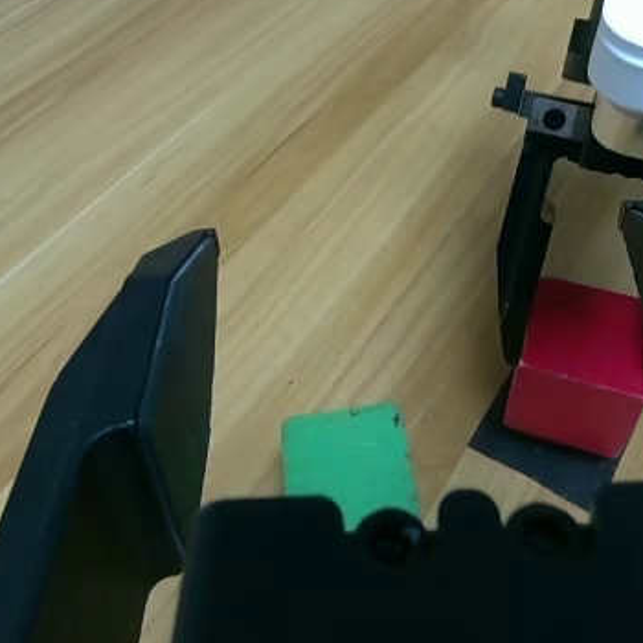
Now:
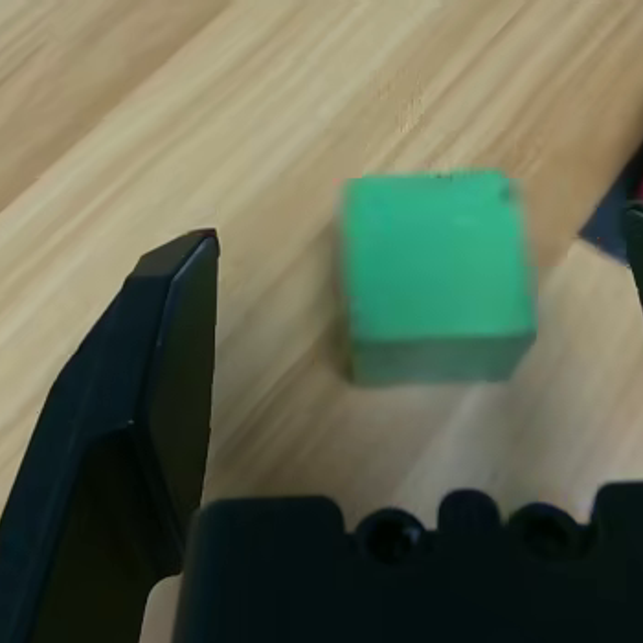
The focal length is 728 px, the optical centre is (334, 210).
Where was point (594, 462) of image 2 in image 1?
hidden
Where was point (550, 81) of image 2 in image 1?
[442, 325]
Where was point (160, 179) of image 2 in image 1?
hidden
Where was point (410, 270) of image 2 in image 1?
[333, 481]
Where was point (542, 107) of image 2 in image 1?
[438, 346]
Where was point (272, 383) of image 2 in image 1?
hidden
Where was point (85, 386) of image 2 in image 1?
on the gripper
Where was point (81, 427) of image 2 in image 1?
on the gripper
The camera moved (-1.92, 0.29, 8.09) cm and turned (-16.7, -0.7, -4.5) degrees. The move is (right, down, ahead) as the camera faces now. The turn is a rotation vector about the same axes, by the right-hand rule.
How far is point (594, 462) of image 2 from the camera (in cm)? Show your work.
Match in image 1: hidden, so can't triangulate
Estimated depth ≈ 18.0 cm
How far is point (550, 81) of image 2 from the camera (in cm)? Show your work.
Match in image 1: (442, 325)
Lens distortion: small
Without the rotation = (442, 325) rotated by (16.7, 0.7, 4.5) degrees = (450, 120)
Shift in x = 450 - 550 = -100 px
Pixels from centre = 450 - 334 = 116 px
Depth = (focal length * move right - pixels from centre * move ahead) / shift = (728 * (-1.92) - 116 * 8.09) / (-100) = (-1397.76 - 938.44) / (-100) = -2336.2 / (-100) = 23.4 cm
